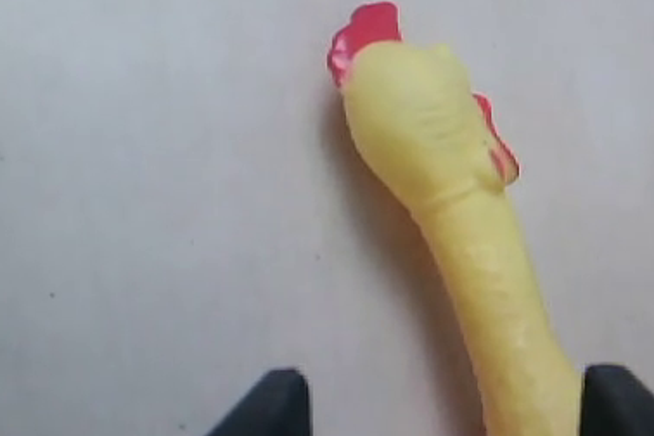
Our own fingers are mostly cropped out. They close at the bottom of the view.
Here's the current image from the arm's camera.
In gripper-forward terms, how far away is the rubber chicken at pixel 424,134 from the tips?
About 13.9 cm along the axis.
